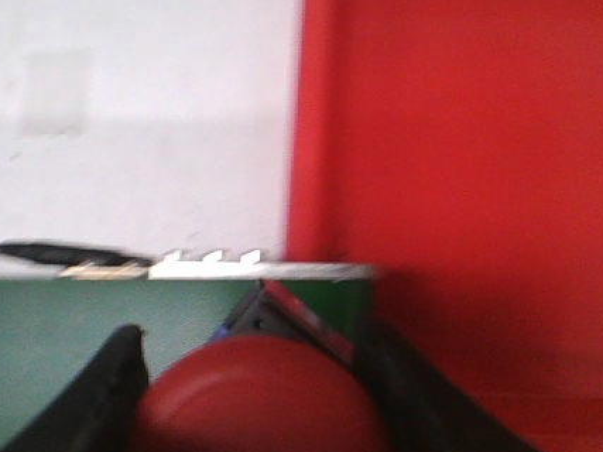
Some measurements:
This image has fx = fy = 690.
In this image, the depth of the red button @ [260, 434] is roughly 0.088 m.
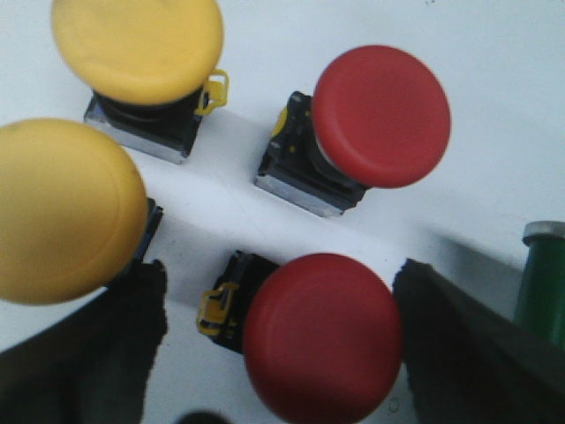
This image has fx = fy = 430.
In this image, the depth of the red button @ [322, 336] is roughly 0.096 m.
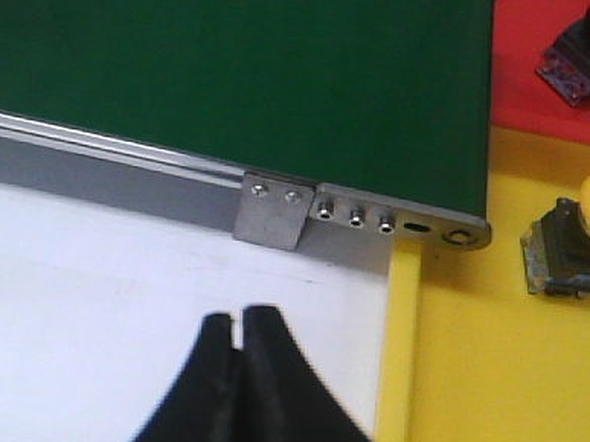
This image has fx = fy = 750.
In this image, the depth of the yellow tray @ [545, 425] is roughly 0.375 m.
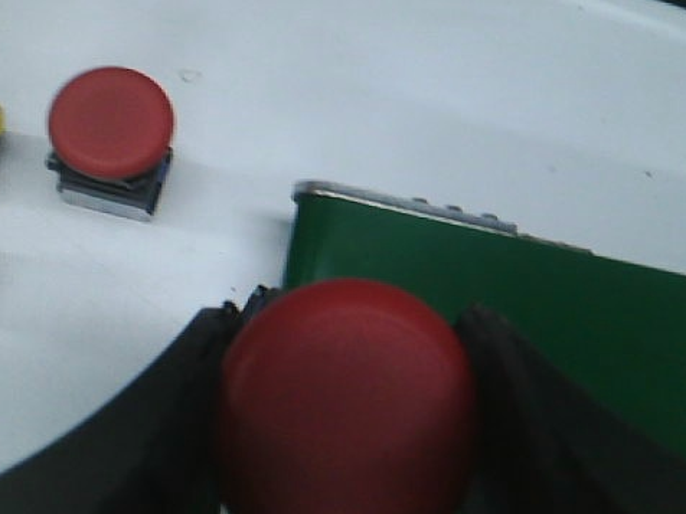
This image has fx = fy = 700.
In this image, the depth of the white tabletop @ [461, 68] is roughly 0.345 m.
